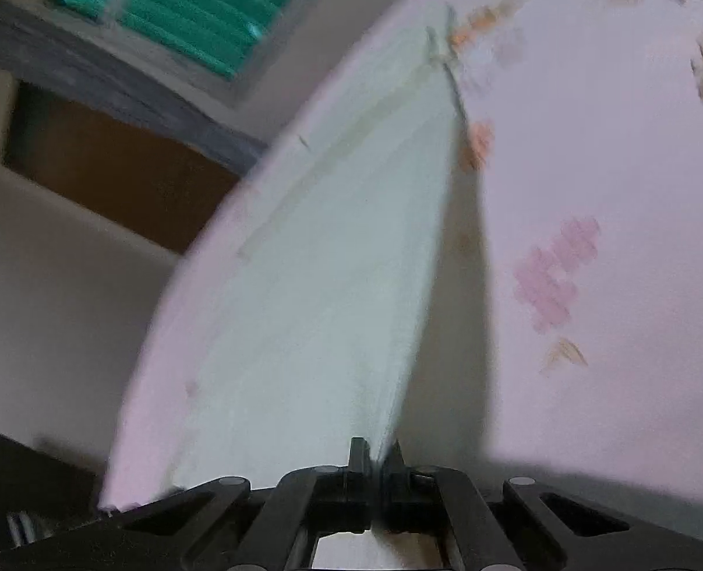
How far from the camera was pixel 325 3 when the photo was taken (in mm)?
1780

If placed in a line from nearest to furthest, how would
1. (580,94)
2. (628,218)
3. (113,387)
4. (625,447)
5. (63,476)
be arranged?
(625,447) < (628,218) < (580,94) < (63,476) < (113,387)

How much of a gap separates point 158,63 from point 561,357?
2502mm

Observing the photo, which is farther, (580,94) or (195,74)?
(195,74)

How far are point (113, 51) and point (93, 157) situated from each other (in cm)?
70.9

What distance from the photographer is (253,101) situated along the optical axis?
2160mm

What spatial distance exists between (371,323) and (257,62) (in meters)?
2.19

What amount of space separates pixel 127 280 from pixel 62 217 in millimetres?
694

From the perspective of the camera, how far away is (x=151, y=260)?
9.277 ft

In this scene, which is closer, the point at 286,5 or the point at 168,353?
the point at 168,353

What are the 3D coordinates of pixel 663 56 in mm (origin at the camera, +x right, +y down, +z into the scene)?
(137, -111, 140)

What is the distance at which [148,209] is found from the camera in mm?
2618

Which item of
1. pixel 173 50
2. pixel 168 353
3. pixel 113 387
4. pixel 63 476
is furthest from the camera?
pixel 113 387

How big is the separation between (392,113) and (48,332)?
2.54 meters

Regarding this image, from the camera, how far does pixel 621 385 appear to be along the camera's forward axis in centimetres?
10.6

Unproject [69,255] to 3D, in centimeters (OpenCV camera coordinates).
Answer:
(-184.2, -25.9, 241.4)

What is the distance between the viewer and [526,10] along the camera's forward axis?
26.8 cm

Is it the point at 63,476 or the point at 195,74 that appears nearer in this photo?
the point at 63,476

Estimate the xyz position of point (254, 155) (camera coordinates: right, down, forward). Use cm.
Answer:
(-52.3, -70.9, 223.4)

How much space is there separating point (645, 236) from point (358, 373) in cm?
15.1

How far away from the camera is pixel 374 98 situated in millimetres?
444

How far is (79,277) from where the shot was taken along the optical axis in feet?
7.87

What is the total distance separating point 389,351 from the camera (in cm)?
20.7
